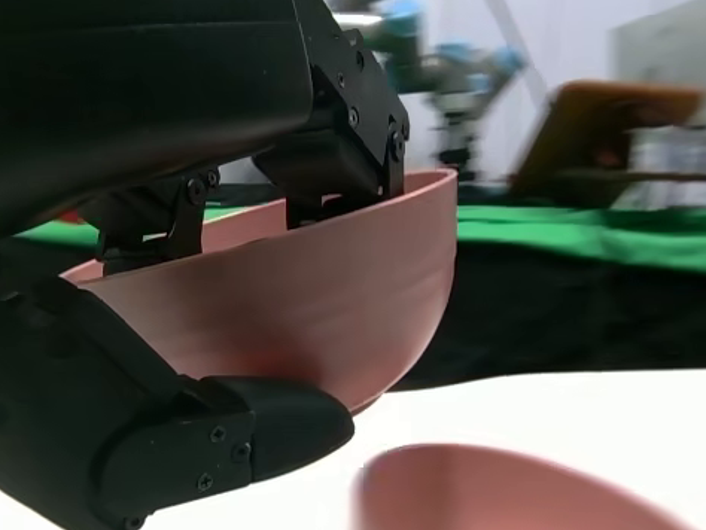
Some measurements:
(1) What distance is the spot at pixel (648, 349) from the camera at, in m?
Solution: 0.906 metres.
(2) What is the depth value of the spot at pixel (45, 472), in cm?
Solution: 8.6 centimetres.
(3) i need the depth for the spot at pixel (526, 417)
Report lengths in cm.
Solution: 46.3 centimetres.
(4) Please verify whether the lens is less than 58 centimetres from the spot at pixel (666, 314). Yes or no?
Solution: No.
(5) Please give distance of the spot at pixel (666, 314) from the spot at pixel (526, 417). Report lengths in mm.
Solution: 545 millimetres.
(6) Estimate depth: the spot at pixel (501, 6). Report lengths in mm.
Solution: 2060 millimetres.
